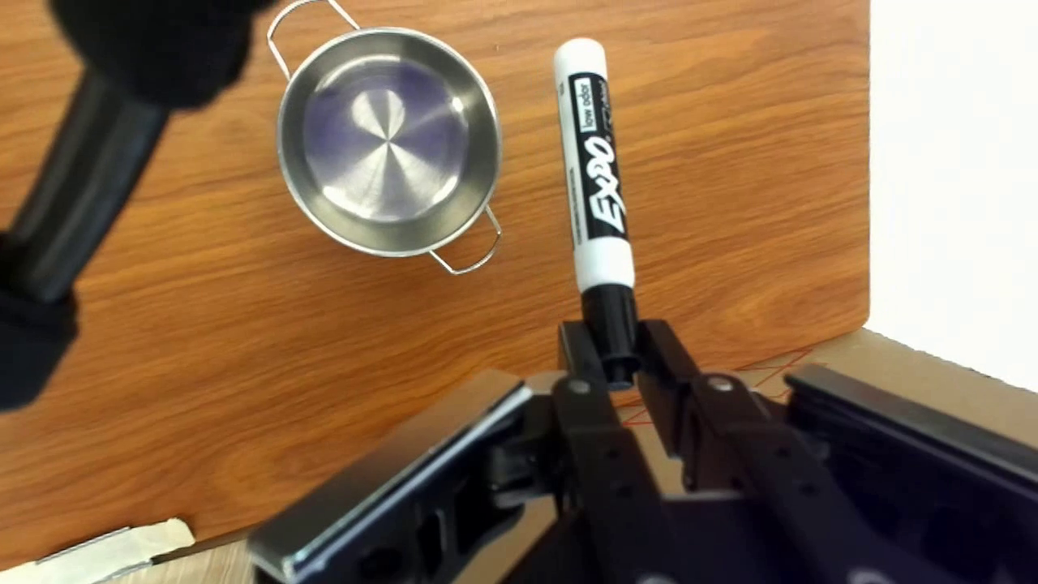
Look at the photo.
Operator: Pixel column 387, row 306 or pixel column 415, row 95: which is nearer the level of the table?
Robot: pixel column 387, row 306
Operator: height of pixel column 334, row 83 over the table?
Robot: 4cm
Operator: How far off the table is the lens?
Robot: 34cm
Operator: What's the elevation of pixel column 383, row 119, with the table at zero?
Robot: 2cm
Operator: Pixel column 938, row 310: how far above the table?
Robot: 0cm
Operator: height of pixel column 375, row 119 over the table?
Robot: 2cm
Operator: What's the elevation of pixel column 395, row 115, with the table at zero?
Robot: 2cm
